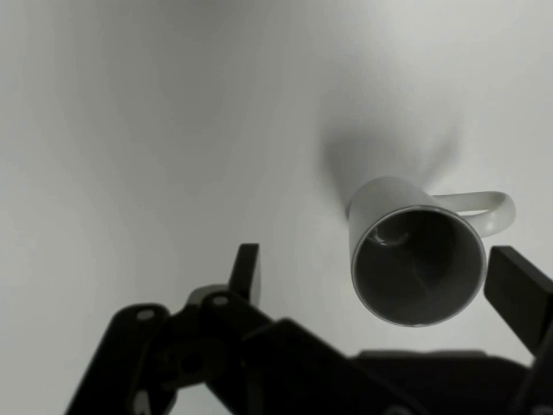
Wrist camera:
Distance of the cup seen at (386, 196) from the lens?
~30.0 centimeters.
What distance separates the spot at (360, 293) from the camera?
~27.9 centimeters.
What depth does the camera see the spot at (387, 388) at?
~7.4 centimeters.
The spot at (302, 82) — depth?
~36.3 centimeters.
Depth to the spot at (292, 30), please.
~35.3 centimeters.
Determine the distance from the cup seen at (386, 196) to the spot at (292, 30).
~16.3 centimeters.
